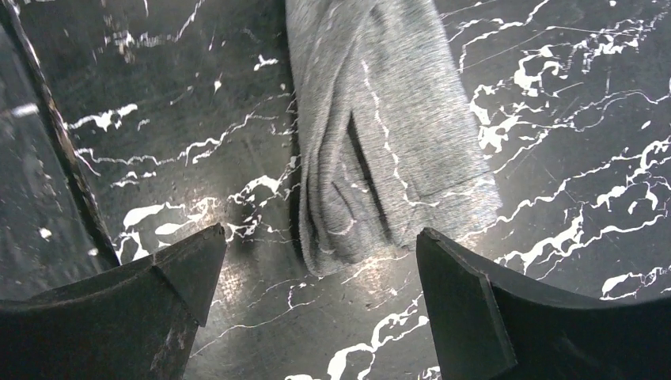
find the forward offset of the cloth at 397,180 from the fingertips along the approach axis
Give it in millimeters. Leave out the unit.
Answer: 71
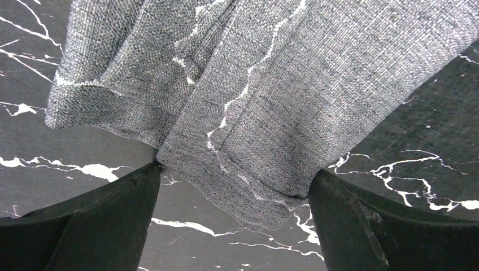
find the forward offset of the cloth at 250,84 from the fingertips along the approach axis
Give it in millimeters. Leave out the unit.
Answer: 7
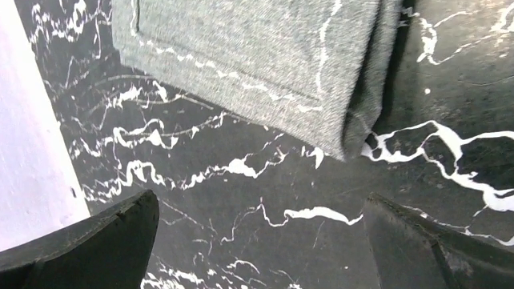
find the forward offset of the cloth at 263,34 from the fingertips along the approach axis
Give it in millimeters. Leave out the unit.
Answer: 102
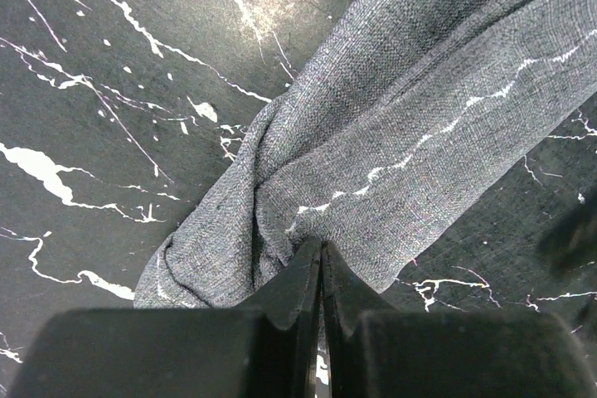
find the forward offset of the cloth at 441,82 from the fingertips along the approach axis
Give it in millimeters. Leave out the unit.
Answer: 32
